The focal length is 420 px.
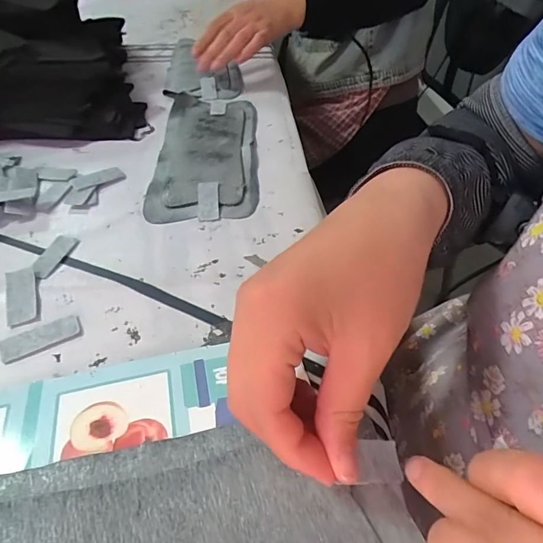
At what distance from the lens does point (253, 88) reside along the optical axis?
582 millimetres

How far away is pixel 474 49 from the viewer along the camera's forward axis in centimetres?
111.4

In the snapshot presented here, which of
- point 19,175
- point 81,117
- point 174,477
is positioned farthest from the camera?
point 81,117

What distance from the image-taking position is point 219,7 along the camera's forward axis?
1.10 metres

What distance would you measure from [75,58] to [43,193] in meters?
0.20

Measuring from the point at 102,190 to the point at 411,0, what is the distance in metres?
0.62

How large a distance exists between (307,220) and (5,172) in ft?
0.94

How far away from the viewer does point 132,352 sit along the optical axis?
0.861 ft

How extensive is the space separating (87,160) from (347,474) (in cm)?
39.3

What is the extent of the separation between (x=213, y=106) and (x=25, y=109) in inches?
8.02

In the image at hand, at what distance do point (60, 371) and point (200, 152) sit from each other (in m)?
0.26

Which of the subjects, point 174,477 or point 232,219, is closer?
point 174,477

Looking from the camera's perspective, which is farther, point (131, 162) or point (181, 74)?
point (181, 74)

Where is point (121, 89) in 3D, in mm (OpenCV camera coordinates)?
(-179, -217, 502)

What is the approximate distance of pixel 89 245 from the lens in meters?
0.34

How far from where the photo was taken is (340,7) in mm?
627

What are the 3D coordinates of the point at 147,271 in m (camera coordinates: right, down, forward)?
(-0.091, 0.000, 0.309)

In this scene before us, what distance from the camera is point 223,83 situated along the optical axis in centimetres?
56.9

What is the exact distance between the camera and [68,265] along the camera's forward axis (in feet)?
1.05

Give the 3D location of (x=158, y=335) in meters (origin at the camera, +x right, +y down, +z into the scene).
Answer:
(-0.073, 0.041, 0.272)

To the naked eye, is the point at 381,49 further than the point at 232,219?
Yes

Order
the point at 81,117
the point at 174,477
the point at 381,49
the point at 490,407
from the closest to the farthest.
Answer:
1. the point at 174,477
2. the point at 490,407
3. the point at 81,117
4. the point at 381,49

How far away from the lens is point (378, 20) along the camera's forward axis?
2.271ft
